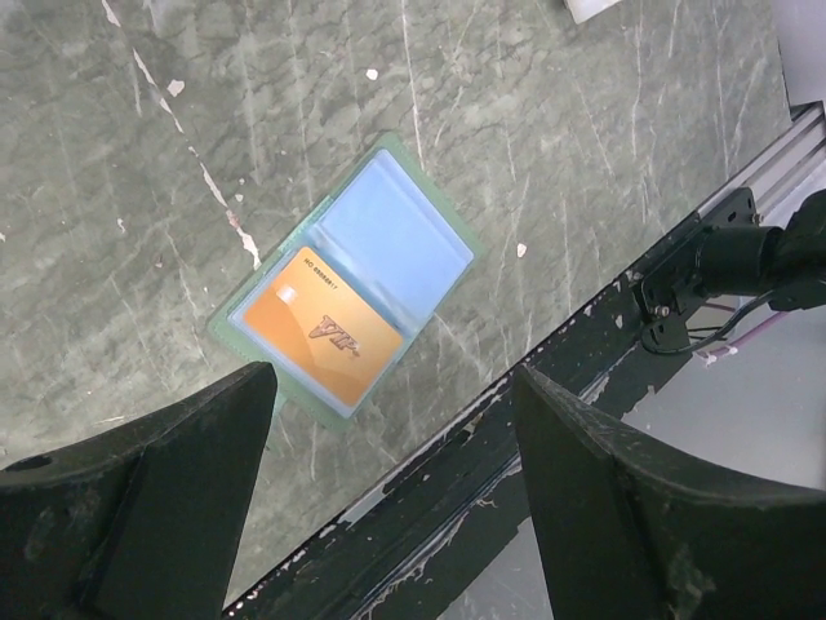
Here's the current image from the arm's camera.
Edge to edge, the orange-gold card spans 54 millimeters.
The real-world length of the orange-gold card comes to approximately 85 millimeters.
The camera is separated from the orange-gold card by 287 millimeters.
